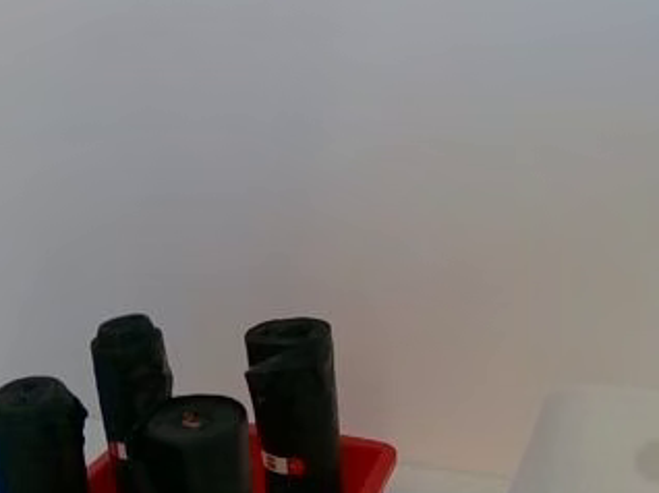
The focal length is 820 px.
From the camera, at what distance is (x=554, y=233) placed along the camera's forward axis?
1.727 feet

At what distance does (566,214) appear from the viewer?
521mm

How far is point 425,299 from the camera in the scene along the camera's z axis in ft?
1.877

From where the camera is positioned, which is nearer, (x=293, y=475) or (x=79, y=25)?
(x=293, y=475)

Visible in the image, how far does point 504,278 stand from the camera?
0.547 metres

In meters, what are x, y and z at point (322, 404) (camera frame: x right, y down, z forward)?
(-0.004, 0.086, 0.436)

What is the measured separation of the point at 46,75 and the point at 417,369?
1.140 feet

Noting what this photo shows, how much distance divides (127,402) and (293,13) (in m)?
0.271

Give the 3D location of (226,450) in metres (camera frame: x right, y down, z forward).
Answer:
(-0.043, 0.086, 0.338)

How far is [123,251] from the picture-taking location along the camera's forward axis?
2.134ft

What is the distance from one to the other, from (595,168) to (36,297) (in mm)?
459

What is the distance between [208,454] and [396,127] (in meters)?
0.284

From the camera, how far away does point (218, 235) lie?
61.6 centimetres

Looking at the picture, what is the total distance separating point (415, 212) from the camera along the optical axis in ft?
1.828

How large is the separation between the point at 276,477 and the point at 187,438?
0.127 m

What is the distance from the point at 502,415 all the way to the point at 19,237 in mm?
410

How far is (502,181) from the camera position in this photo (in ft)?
1.740

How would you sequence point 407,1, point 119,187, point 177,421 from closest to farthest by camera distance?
point 177,421 < point 407,1 < point 119,187

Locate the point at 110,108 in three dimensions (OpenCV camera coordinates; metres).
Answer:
(-0.158, -0.099, 0.618)

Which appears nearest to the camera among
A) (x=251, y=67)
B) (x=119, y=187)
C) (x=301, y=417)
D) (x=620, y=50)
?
(x=301, y=417)

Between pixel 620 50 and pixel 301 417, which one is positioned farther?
pixel 620 50

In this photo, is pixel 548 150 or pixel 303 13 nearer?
pixel 548 150

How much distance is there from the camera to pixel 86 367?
698mm
